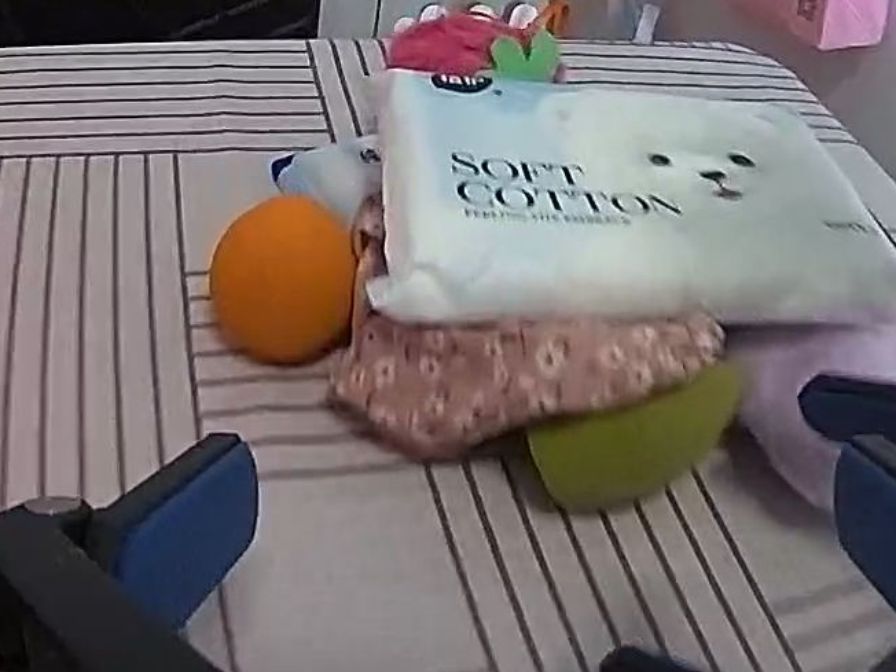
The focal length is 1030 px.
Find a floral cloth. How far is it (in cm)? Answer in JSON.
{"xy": [507, 374], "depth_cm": 22.5}
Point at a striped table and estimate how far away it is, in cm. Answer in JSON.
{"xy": [54, 243], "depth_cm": 28.2}
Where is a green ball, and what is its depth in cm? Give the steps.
Location: (631, 450)
Edge pixels: (540, 481), (739, 408)
Apparent size = √((739 - 540)² + (481 - 408)²) = 212 px
Real size ≈ 5.2 cm
Distance = focal length · real size / apparent size = 1030 · 5.2 / 212 = 25.3 cm
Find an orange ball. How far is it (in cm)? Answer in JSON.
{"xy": [287, 278], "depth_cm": 25.0}
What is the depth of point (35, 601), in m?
0.074
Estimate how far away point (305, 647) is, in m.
0.202
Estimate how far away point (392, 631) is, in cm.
21.0
